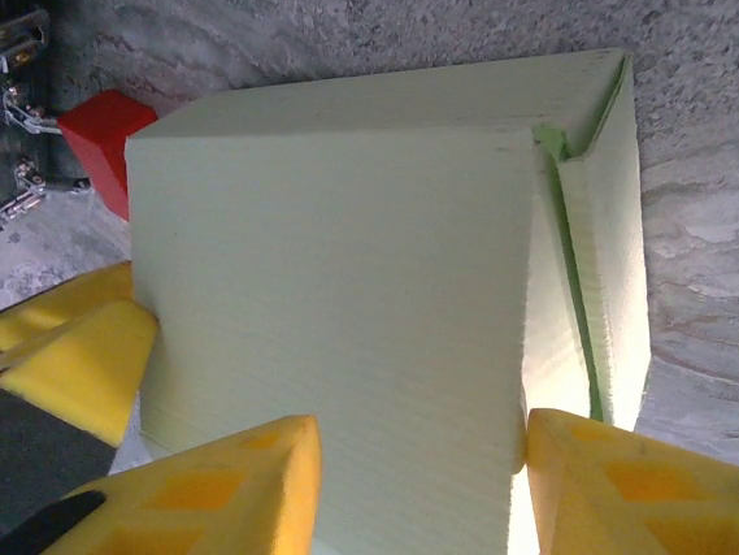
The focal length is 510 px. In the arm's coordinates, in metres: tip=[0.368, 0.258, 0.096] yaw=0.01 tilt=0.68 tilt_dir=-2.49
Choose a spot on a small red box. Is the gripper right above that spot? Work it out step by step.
Small red box: pixel (111, 126)
Where the gripper would land: (445, 400)
Gap right in the picture: about -0.196 m
Gap up in the picture: about -0.033 m, after correcting for the viewing angle (in raw pixels, the point is above the landing spot)
Picture right, in the arm's axes = (cos(yaw), sin(yaw)) = (cos(0.01), sin(0.01)) = (1.000, 0.010)
Picture up, in the arm's axes = (-sin(yaw), cos(yaw)) = (-0.010, 1.000)
Move = gap right * picture right + gap up * picture up = -0.196 * (1.000, 0.010) + (-0.033) * (-0.010, 1.000) = (-0.196, -0.035) m
Target = tip + move = (0.368, 0.258) + (-0.196, -0.035) = (0.172, 0.223) m
Length of the move = sqrt((-0.196)^2 + (-0.035)^2) = 0.199 m
Lined up (within 0.02 m)? 0.199 >= 0.02, so no
